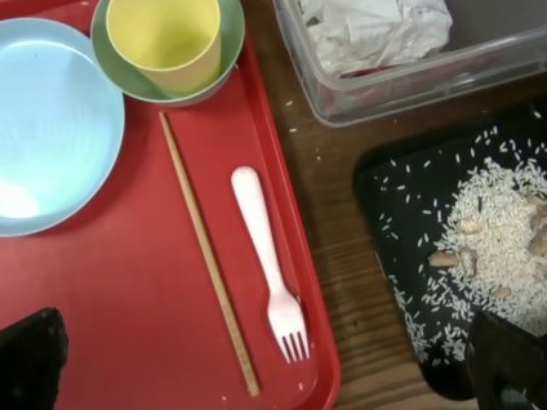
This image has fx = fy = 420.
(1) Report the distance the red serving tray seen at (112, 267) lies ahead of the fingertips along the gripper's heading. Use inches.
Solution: 8.1 inches
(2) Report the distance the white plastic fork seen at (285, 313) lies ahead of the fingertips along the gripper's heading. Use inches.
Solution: 6.9 inches
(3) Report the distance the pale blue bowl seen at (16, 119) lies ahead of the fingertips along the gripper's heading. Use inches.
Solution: 10.8 inches
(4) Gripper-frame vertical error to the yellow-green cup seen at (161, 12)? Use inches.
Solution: up 2.2 inches
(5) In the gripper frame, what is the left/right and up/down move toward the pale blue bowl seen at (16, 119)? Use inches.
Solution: left 8.5 inches, down 1.3 inches
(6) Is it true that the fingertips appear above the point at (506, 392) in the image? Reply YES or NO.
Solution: YES
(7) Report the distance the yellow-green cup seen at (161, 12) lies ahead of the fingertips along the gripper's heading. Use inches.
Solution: 9.4 inches
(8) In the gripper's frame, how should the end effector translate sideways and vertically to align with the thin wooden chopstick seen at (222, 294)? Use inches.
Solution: left 1.4 inches, down 5.9 inches
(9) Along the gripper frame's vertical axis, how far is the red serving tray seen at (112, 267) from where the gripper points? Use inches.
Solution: down 5.4 inches
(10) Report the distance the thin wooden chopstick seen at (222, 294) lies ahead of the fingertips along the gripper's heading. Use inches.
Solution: 7.5 inches
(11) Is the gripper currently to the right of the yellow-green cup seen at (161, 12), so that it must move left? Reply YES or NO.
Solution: YES
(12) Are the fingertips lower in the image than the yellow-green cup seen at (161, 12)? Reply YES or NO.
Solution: YES
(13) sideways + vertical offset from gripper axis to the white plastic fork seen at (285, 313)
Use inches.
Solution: right 0.6 inches, down 6.2 inches
